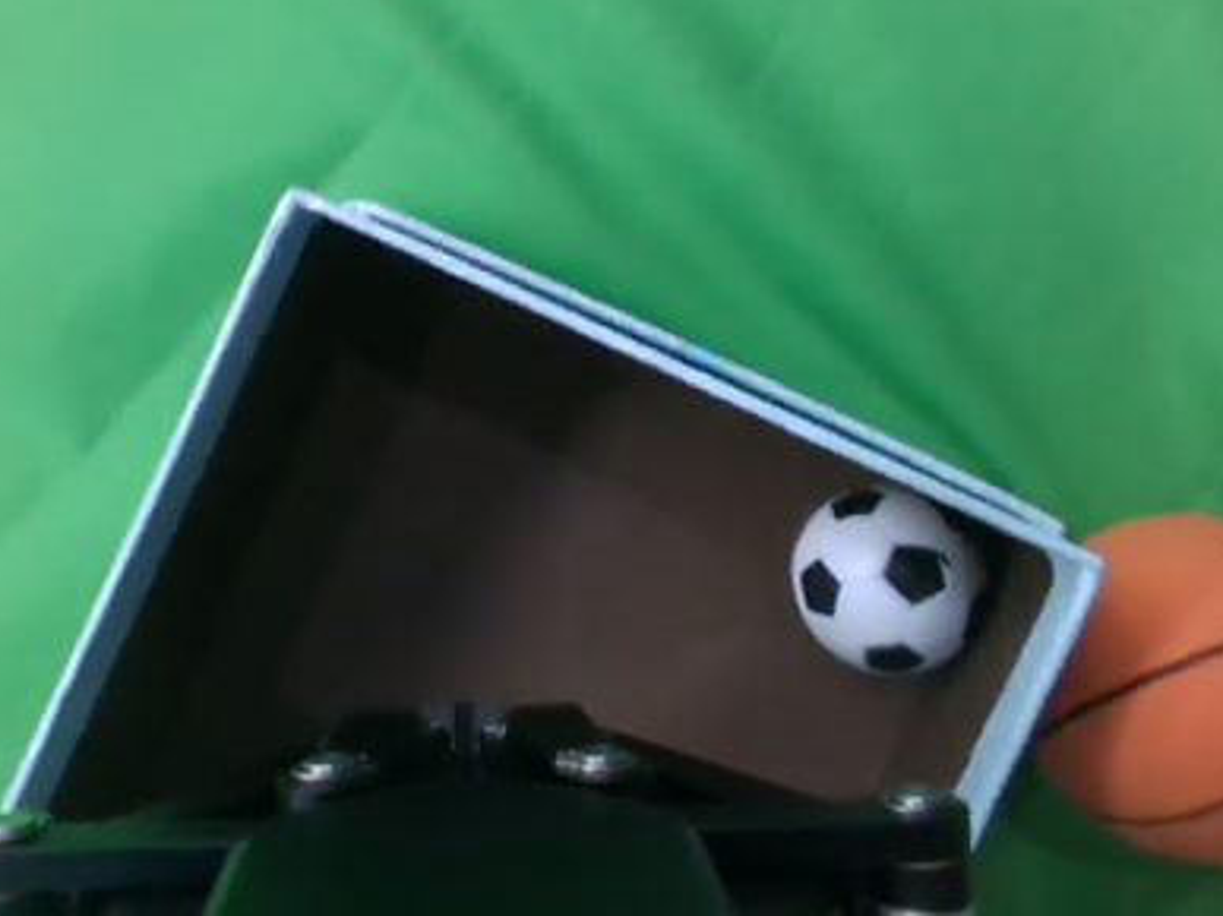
the black-and-white ball breadth:
0.04 m
